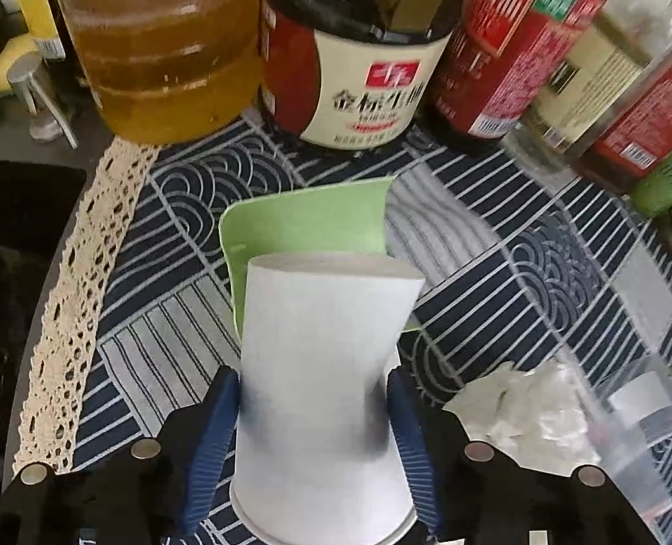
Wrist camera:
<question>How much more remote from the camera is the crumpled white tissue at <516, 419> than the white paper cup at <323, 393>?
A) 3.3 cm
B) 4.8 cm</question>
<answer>A)</answer>
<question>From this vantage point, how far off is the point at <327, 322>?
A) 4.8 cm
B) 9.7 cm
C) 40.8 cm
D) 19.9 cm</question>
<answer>B)</answer>
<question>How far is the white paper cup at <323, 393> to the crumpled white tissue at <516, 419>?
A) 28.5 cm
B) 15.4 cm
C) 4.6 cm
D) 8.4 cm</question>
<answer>D)</answer>
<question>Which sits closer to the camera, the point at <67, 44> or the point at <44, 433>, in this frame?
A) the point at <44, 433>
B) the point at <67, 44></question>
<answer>A)</answer>
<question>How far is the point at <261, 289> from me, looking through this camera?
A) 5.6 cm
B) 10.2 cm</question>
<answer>B)</answer>
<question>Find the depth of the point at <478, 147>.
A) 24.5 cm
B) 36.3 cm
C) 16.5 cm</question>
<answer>A)</answer>
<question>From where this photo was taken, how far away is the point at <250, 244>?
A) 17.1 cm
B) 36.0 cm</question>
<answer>A)</answer>
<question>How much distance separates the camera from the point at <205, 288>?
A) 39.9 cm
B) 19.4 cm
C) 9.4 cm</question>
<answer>B)</answer>
